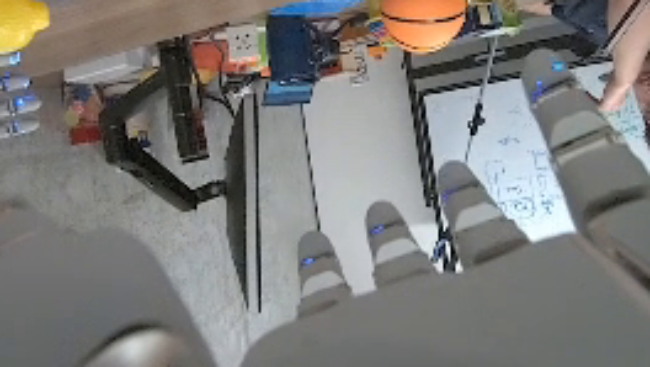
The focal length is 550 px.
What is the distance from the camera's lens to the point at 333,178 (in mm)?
2620

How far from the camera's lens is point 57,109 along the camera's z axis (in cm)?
131.6

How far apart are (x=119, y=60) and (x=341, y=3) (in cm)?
36.4

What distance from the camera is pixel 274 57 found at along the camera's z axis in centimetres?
91.3

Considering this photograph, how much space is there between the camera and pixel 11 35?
0.438 metres

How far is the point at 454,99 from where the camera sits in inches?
82.54

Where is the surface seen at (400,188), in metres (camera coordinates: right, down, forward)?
(0.330, 0.011, 2.507)

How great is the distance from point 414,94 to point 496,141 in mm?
343

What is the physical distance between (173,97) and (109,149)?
9.03 inches

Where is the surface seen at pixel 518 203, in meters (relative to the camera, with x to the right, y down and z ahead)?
(0.706, 0.058, 2.078)

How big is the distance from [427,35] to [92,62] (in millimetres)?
538

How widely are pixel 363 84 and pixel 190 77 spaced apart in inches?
66.99

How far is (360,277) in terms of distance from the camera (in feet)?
8.640

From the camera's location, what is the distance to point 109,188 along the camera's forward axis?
4.730 ft

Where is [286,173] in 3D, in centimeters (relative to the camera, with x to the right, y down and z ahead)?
(-17.8, -4.9, 241.7)

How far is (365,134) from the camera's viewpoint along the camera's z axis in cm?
253.6

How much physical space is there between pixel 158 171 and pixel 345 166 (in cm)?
154.0

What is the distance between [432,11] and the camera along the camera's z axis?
692 millimetres
